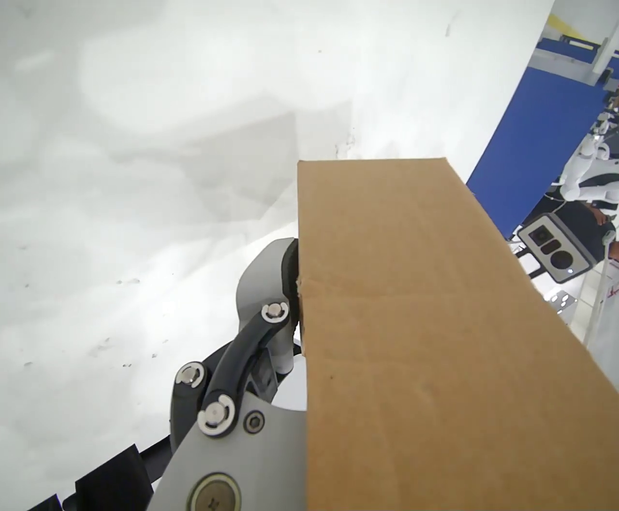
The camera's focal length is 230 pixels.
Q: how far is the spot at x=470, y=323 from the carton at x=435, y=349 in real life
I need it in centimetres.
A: 1.5 cm.
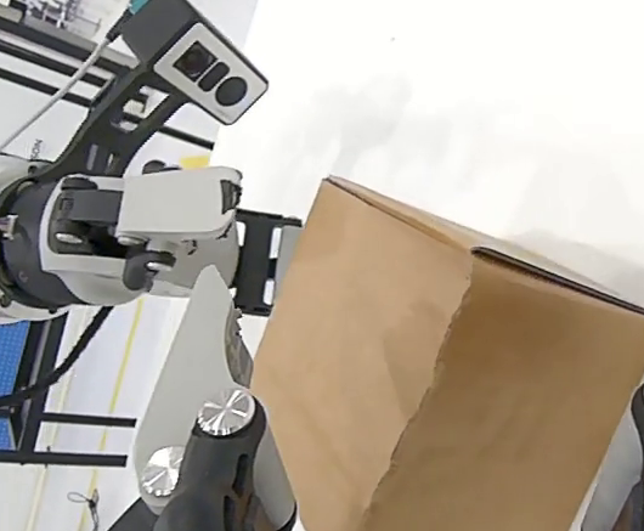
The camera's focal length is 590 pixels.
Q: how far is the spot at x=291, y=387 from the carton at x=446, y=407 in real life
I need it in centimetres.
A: 5.9 cm.
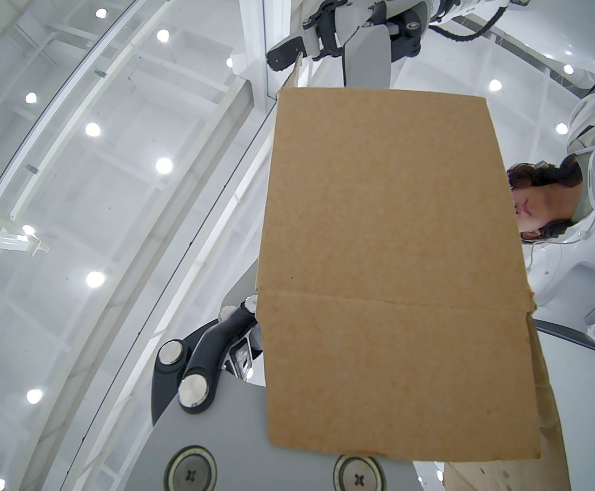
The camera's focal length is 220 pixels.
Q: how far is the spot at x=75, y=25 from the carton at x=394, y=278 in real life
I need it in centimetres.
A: 501.0 cm.
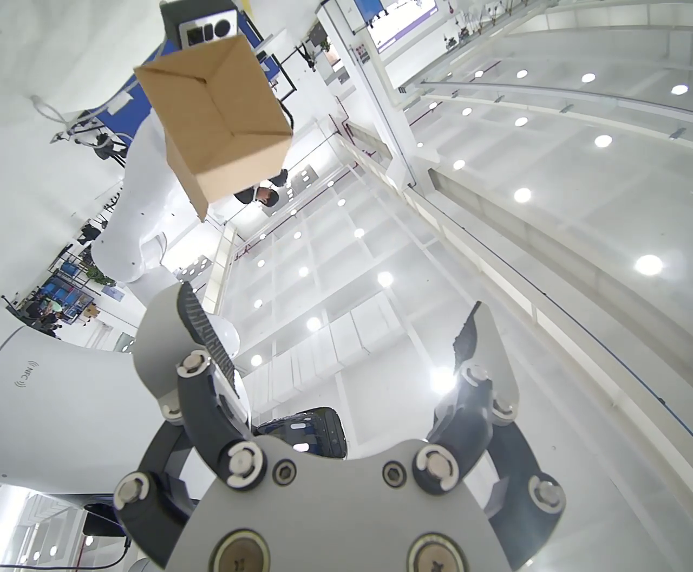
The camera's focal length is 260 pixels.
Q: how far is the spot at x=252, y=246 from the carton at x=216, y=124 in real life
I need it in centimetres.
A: 915.9 cm.
